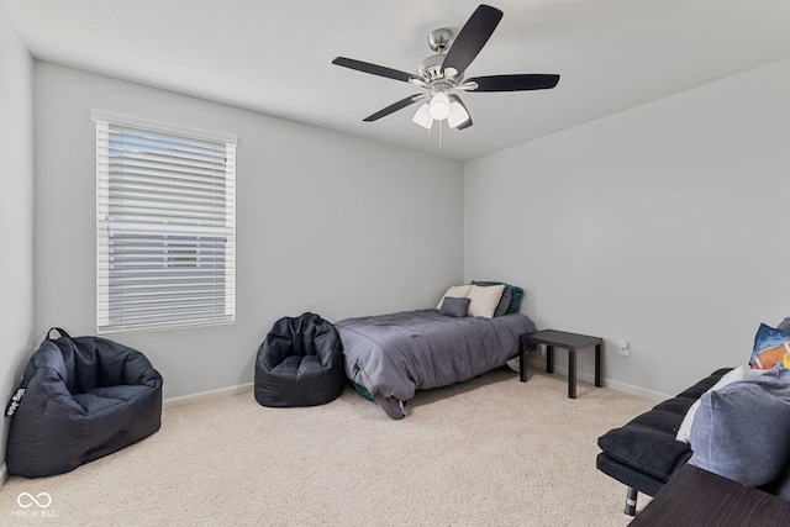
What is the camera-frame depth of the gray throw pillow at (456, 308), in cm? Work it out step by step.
Edge pixels: (439, 307), (468, 308)
Actual size across the view ~ 32.0 cm
Size in pixels = sqrt((468 - 439)**2 + (308 - 307)**2) = 29 px
Focal length ~ 370 px
Distance from the camera = focal length * actual size / size in pixels = 370 * 32.0 / 29 = 408.3 cm
